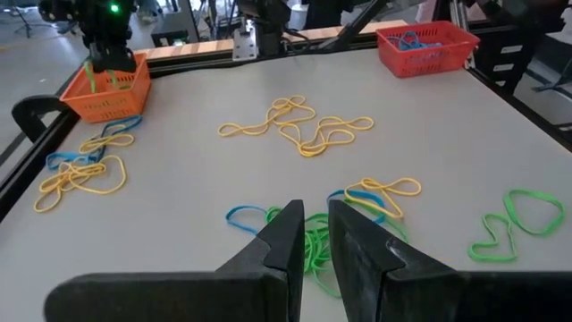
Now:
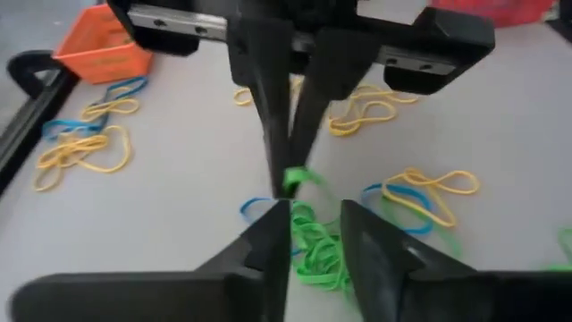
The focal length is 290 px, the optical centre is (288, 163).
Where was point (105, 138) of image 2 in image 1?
[103, 165]
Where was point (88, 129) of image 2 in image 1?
[88, 158]
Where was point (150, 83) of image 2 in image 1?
[144, 121]
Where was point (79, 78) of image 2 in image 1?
[79, 118]
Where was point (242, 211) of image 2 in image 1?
[227, 217]
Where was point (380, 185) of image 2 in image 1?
[342, 191]
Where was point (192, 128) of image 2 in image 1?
[182, 155]
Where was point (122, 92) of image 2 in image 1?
[119, 129]
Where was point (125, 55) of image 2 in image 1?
[124, 97]
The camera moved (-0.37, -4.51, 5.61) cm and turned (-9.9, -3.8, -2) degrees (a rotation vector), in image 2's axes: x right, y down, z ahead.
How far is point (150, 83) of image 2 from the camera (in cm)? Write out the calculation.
Match in image 1: (144, 121)
Lens distortion: small
Without the rotation = (144, 121) rotated by (9.9, 3.8, 2) degrees = (164, 65)
Disparity in y = 65 - 83 = -18 px
Pixels from centre = 65 - 163 = -98 px
Depth = (focal length × move down - pixels from centre × move ahead) / disparity = (290 × (-4.51) - (-98) × 5.61) / (-18) = (-1307.9 - (-549.78)) / (-18) = -758.12 / (-18) = 42.1 cm
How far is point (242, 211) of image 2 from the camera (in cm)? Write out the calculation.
Match in image 1: (227, 217)
Lens distortion: small
Without the rotation = (227, 217) rotated by (9.9, 3.8, 2) degrees = (247, 164)
Disparity in y = 164 - 211 = -47 px
Pixels from centre = 164 - 163 = 1 px
Depth = (focal length × move down - pixels from centre × move ahead) / disparity = (290 × (-4.51) - 1 × 5.61) / (-47) = (-1307.9 - 5.61) / (-47) = -1313.51 / (-47) = 27.9 cm
